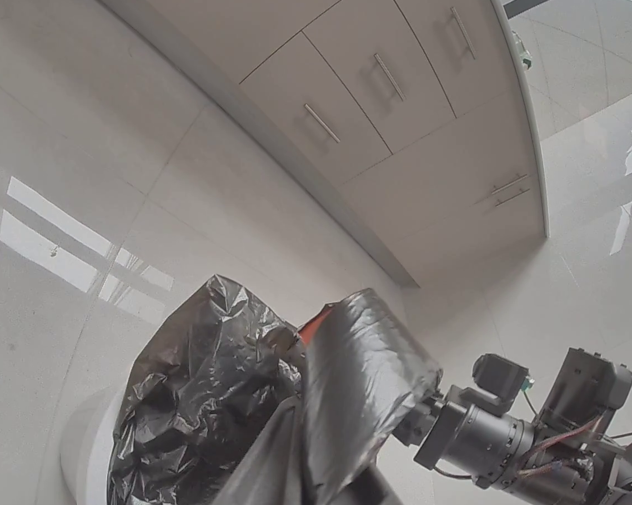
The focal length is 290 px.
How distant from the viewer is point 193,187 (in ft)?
1.88

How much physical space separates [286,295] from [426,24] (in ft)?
2.46

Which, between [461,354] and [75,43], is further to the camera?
[461,354]

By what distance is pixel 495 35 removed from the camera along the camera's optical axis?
1.828 ft

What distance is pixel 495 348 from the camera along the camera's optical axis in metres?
1.07

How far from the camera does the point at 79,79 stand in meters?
0.40

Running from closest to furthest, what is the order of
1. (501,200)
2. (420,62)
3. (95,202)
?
(95,202), (420,62), (501,200)

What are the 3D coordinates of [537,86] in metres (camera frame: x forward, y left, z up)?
(1.104, -1.117, 0.824)

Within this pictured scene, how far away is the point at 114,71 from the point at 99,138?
214mm

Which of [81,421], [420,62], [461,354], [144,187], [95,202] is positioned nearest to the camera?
[81,421]

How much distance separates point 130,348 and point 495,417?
42.7 cm

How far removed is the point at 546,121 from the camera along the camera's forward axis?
4.082ft

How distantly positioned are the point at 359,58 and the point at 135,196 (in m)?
0.60

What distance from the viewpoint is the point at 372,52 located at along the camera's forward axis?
62.1cm

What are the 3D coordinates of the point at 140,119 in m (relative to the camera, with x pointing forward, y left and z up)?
(0.511, 0.366, 0.281)

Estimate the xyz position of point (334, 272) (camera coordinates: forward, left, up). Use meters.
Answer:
(0.951, -0.062, -0.067)

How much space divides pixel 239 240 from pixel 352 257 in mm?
601

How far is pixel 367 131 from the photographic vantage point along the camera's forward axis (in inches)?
31.29

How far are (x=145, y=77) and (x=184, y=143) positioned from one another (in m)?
0.20

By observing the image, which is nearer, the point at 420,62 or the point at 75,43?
the point at 75,43

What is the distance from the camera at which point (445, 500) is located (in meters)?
0.85

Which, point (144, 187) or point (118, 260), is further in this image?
point (144, 187)

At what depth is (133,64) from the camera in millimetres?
539
